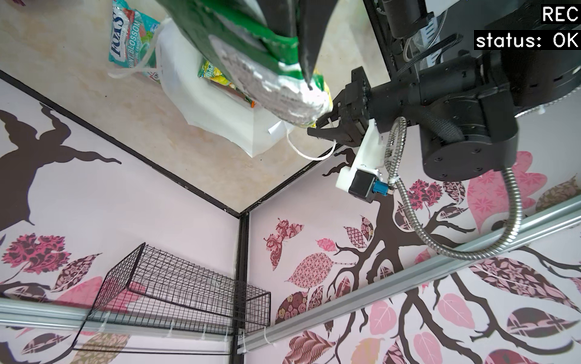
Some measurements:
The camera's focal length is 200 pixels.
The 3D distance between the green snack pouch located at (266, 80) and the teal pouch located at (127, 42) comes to fifty-two centimetres.
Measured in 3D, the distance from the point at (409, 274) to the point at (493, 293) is thirteen centimetres.
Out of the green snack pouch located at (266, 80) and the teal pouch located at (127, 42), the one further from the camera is the teal pouch.
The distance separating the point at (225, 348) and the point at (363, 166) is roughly sixty-four centimetres.
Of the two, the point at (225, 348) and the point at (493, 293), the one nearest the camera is the point at (493, 293).
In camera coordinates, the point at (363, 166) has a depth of twenty-five centimetres.
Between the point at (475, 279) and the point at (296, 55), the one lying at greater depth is the point at (475, 279).
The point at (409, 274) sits forty-two centimetres from the camera.
